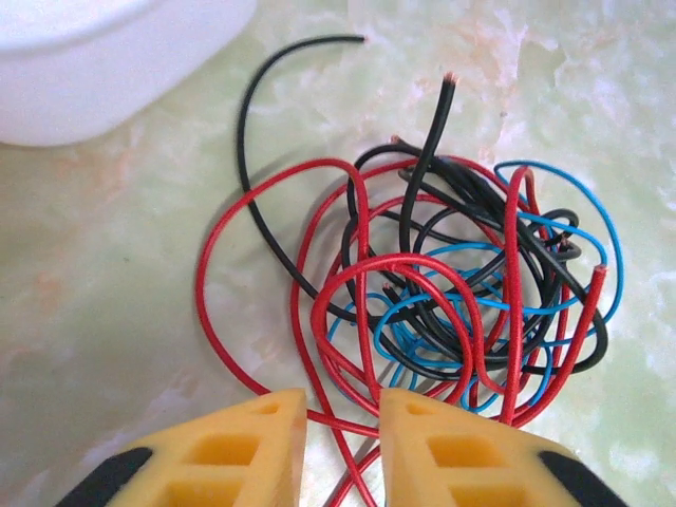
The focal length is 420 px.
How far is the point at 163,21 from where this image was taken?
0.13m

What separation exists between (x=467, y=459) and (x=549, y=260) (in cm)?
7.8

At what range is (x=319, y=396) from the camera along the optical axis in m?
0.15

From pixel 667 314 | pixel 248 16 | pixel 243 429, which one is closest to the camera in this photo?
pixel 243 429

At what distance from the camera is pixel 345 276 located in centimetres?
12.1

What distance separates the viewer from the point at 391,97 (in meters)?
0.21

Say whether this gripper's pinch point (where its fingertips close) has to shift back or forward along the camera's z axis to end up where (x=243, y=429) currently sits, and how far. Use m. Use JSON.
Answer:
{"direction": "back", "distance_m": 0.024}

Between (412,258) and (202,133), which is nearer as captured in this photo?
(412,258)

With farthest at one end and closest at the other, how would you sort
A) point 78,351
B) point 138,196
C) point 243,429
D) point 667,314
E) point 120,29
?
point 667,314
point 138,196
point 78,351
point 120,29
point 243,429

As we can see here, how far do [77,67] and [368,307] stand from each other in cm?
12.7

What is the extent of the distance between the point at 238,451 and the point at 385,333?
0.338ft

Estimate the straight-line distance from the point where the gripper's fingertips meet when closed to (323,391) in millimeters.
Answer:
65

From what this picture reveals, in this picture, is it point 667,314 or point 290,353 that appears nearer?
point 290,353

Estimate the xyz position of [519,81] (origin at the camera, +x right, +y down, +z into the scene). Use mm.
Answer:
(103, -98, 235)

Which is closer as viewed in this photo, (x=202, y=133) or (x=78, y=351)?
(x=78, y=351)

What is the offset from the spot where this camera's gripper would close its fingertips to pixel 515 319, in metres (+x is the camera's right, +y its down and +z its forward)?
(0.049, -0.011, 0.021)

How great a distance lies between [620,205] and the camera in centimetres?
22.5

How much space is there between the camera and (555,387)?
13.5 cm

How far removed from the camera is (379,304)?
0.17 meters

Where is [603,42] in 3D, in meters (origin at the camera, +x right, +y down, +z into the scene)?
(0.171, -0.136, 0.265)

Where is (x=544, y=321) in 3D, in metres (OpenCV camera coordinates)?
(0.083, 0.027, 0.165)

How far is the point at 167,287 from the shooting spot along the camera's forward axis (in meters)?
0.15

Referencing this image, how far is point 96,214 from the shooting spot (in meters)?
0.16

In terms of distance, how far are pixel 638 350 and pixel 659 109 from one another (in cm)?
16.0

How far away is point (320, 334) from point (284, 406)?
51 mm

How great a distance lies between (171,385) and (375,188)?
11.6 centimetres

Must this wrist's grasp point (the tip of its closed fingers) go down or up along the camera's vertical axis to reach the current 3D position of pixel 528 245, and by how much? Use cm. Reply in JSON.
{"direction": "up", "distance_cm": 3.2}
